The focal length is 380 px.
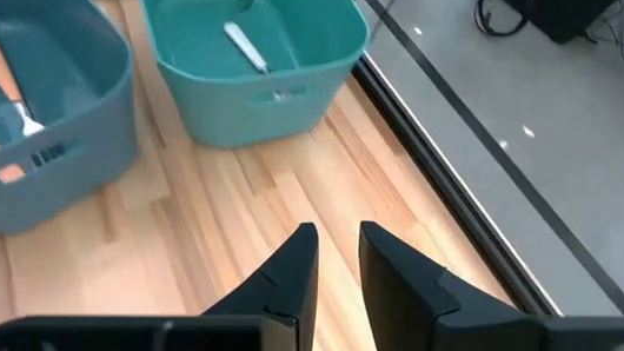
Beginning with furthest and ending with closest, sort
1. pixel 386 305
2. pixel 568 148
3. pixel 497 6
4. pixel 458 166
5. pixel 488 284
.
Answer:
1. pixel 497 6
2. pixel 568 148
3. pixel 458 166
4. pixel 488 284
5. pixel 386 305

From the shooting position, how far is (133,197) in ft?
1.138

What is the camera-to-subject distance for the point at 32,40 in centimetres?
40.2

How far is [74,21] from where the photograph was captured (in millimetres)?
332

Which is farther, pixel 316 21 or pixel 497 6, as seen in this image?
pixel 497 6

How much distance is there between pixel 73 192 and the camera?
0.312 meters

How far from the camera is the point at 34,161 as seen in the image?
9.94 inches

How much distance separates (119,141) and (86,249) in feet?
0.313

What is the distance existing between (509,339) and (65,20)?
0.433 m

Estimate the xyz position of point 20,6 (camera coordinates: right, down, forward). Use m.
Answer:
(-0.308, -0.179, 0.392)

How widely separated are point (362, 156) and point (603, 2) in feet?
7.141

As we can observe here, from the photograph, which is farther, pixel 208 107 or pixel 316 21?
pixel 316 21

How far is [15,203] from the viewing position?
0.273 metres

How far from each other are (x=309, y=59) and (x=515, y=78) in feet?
5.865

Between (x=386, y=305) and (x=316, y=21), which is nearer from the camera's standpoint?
(x=386, y=305)

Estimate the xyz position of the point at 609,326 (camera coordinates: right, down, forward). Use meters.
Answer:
(0.028, 0.014, 0.036)

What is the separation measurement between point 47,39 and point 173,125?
0.171 meters

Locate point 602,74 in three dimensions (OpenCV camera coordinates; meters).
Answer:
(1.550, -0.538, 2.036)

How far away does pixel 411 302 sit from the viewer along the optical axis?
6.9cm

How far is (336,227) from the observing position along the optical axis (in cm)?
37.1

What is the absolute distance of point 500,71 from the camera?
1.888 meters

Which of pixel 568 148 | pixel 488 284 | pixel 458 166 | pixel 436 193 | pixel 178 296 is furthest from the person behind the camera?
pixel 568 148

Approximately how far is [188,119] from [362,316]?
0.235 meters
